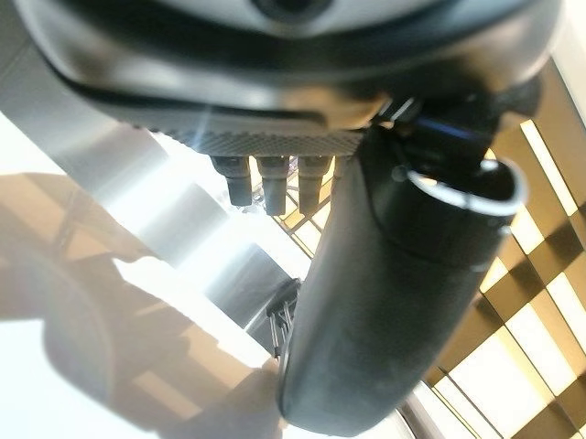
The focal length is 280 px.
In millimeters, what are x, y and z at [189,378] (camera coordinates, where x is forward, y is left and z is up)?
(117, 48, -60)

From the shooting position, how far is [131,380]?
4.12 inches

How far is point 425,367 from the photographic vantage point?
0.239 feet

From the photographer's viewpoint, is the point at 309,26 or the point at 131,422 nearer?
the point at 309,26

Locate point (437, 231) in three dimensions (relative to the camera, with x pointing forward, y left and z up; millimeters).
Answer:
(51, -24, 0)

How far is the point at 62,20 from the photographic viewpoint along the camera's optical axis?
0.137 feet

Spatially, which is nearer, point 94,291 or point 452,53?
point 452,53

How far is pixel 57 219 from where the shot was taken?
0.406 feet

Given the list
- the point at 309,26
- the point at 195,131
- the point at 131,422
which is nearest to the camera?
the point at 309,26

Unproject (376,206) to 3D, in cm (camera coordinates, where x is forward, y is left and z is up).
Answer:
(5.4, -1.4, 0.5)

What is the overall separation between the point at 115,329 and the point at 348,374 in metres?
0.093

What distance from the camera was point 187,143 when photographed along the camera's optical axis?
74 millimetres

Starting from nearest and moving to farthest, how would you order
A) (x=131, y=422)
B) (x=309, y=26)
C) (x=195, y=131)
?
1. (x=309, y=26)
2. (x=195, y=131)
3. (x=131, y=422)

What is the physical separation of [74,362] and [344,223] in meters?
0.106

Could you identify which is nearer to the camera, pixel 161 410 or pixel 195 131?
pixel 195 131

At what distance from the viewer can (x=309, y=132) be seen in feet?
0.213

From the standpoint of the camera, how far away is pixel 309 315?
0.080 m

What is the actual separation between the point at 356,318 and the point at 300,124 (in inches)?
1.84

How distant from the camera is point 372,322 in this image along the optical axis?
0.066 metres

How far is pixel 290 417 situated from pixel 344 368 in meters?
0.044

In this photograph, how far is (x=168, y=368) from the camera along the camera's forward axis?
0.376 feet

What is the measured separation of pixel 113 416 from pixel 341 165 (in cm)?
11.5

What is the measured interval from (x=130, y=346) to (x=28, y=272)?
1.85 inches
